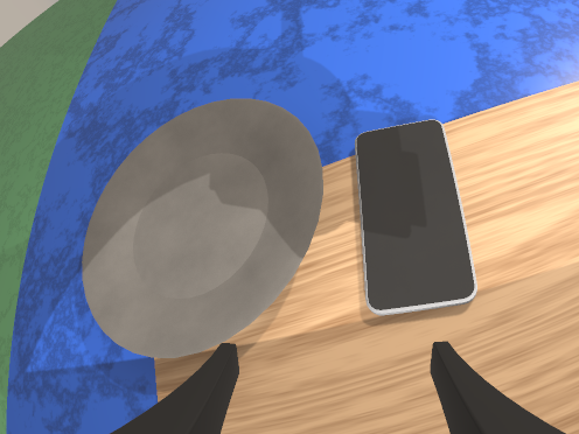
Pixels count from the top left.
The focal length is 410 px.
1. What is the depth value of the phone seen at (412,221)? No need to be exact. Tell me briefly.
Depth: 28 centimetres.
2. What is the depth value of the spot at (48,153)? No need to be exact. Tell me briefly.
Depth: 207 centimetres.
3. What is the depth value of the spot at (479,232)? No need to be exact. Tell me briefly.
Depth: 27 centimetres.
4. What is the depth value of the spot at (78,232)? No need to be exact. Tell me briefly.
Depth: 44 centimetres.
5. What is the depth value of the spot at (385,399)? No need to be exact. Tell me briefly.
Depth: 24 centimetres.
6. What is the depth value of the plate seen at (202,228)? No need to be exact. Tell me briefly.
Depth: 36 centimetres.
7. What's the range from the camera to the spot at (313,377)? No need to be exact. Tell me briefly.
It's 26 centimetres away.
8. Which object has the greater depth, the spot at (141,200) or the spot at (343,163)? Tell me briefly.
The spot at (141,200) lies farther out.
